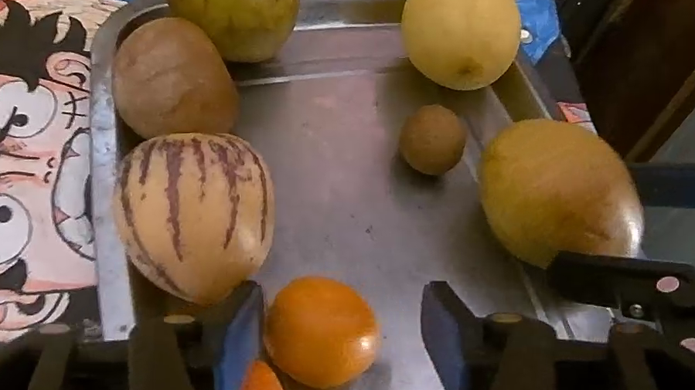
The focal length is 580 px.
1. The small brown fruit near x=432, y=139 vs the yellow round fruit near x=461, y=25: which one is larger in actual size?
yellow round fruit
2. Imagine someone sliding the yellow round fruit near x=461, y=25 over to the steel tray near x=353, y=161. Right or left, in the image?
left
3. In the photo, does the striped melon lie right or left of the small brown fruit near x=432, y=139?
left
